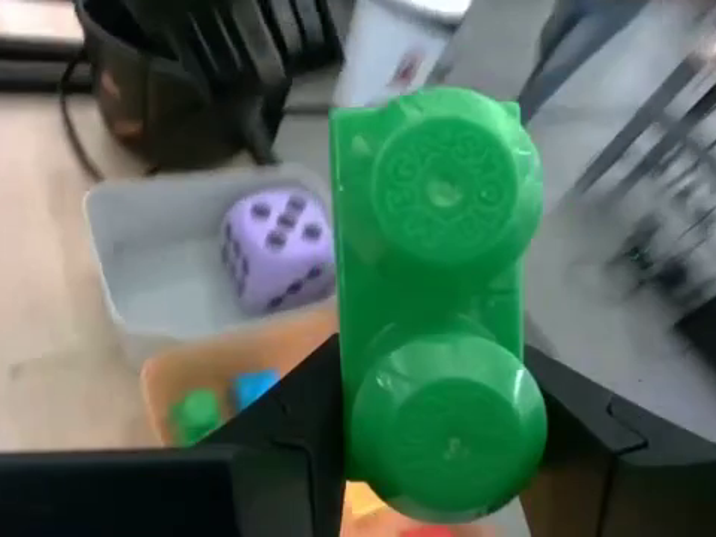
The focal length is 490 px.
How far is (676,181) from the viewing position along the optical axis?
2.219 meters

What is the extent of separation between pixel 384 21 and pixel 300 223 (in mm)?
1591

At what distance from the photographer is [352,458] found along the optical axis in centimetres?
7.7

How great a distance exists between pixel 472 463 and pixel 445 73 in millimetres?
2847

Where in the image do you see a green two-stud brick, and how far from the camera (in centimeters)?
(437, 299), 7.8 centimeters

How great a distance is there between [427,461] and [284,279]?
0.340 meters

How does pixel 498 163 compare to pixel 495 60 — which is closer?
pixel 498 163

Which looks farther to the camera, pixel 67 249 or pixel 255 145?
pixel 255 145

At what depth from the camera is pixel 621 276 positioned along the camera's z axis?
80.33 inches

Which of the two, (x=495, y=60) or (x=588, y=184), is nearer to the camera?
(x=588, y=184)

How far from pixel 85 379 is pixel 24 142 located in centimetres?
26.0

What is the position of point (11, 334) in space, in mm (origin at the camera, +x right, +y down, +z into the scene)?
(-256, 49, 362)

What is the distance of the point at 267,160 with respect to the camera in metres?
0.547

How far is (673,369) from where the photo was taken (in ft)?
5.865

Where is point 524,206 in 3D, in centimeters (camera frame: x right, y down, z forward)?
(2.5, -0.9, 7.0)

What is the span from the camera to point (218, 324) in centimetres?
41.8

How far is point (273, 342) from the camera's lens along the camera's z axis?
1.247 ft

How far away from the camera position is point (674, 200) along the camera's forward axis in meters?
2.217
